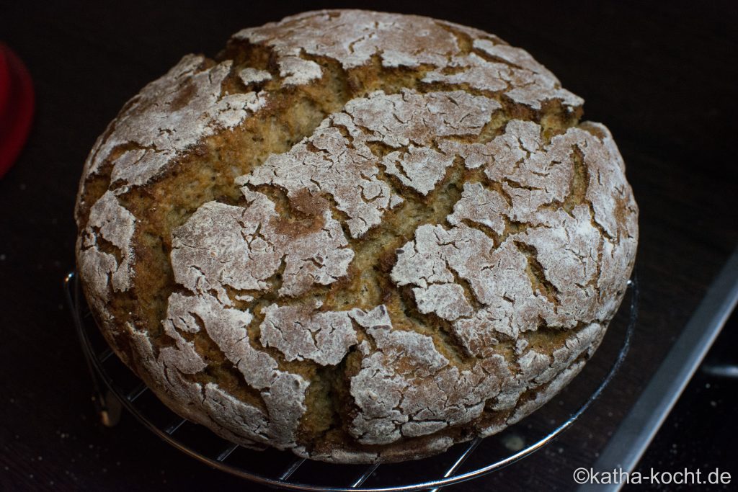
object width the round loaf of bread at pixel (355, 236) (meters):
0.250
